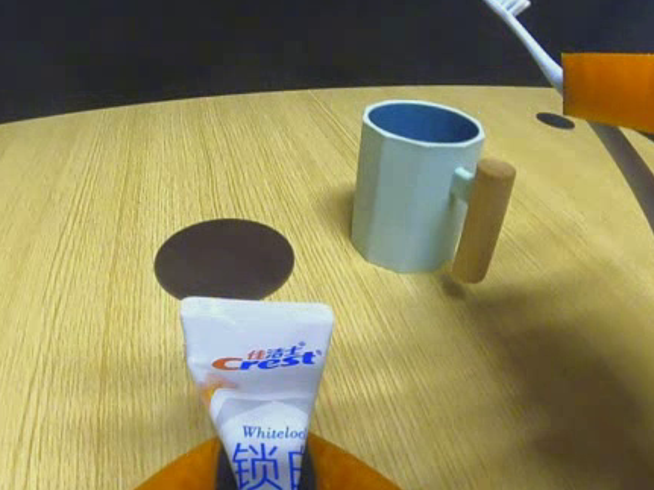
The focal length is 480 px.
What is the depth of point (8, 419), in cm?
21.6
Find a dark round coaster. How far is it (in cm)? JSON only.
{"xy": [222, 258], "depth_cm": 32.8}
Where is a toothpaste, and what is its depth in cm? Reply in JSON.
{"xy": [255, 342], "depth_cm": 15.1}
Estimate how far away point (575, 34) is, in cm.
53.5
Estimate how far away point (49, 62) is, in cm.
49.4
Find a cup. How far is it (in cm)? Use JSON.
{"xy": [431, 190], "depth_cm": 27.7}
